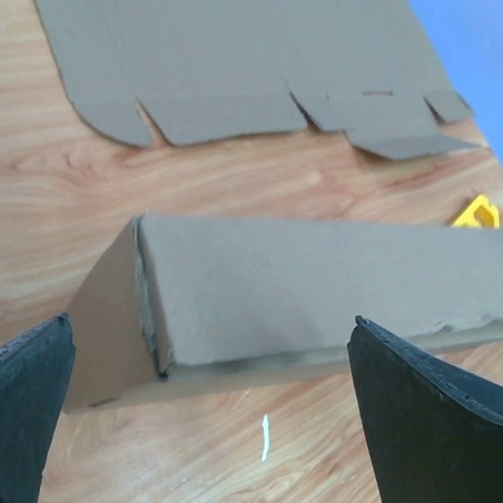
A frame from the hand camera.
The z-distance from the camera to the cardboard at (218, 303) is 17 cm.
